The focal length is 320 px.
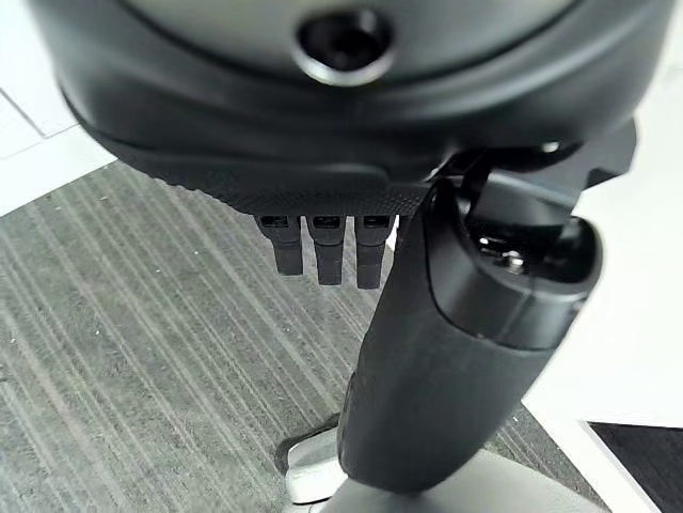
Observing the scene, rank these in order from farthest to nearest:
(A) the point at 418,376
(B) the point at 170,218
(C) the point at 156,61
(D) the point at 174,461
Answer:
(B) the point at 170,218 > (D) the point at 174,461 > (A) the point at 418,376 > (C) the point at 156,61

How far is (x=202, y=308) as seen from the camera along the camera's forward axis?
1.708 ft

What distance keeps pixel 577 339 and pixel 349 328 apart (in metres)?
0.322

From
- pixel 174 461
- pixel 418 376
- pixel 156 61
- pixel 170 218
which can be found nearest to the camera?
pixel 156 61

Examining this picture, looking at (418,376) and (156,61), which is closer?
(156,61)

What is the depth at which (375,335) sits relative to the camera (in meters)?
0.075

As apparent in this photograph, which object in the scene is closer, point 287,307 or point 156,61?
point 156,61

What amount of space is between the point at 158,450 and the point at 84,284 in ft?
0.914

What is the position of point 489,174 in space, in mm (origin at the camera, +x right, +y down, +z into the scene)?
(22, -16, 53)

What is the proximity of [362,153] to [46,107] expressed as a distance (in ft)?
2.007

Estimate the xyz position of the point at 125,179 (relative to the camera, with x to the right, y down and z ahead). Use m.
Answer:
(-0.403, -0.157, 0.563)

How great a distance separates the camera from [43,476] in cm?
42.6

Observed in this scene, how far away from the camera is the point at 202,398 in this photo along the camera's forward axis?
48.5 centimetres

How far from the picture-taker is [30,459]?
42.9 cm

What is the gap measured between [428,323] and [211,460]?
0.533 meters

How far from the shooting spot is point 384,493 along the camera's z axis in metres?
0.086

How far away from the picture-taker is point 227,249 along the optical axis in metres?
0.555

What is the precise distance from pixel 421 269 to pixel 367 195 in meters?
0.026

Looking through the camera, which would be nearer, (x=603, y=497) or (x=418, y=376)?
(x=418, y=376)

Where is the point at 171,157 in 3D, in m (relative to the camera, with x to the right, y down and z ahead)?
(-0.032, -0.019, 0.056)

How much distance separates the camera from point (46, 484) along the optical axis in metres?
0.424

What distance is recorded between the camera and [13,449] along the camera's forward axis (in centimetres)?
42.9

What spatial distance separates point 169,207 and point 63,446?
1.250ft
